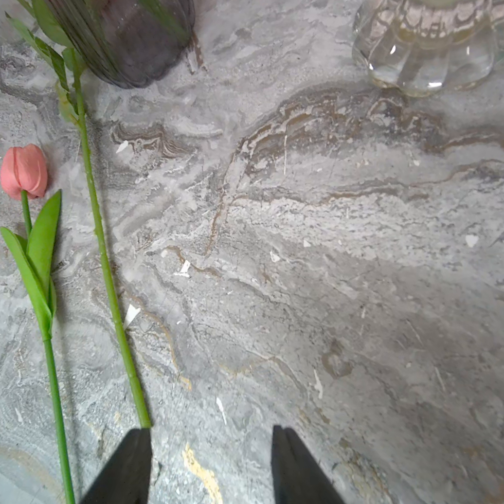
How far should I advance the hand so its fingertips are level with the pink tulip in millimetres?

about 210 mm

Relative to the gripper, how far over to the left or right is the pink tulip in millimetres?

left by 160 mm

